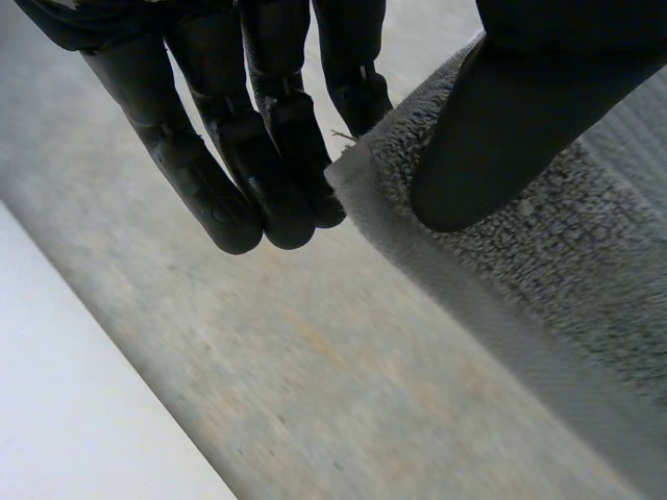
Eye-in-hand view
the surface at <131, 338> distance from viewpoint (mm) = 539
depth of the surface at <103, 319> (mm) = 545
depth to the surface at <293, 278> (mm) = 532
the surface at <410, 45> depth estimate (mm) = 543
the surface at <247, 298>–the surface at <293, 278> distance (mm) = 65
camera-to-surface at <247, 298> distance (mm) = 533
the surface at <113, 391> depth (from camera) (mm) = 486
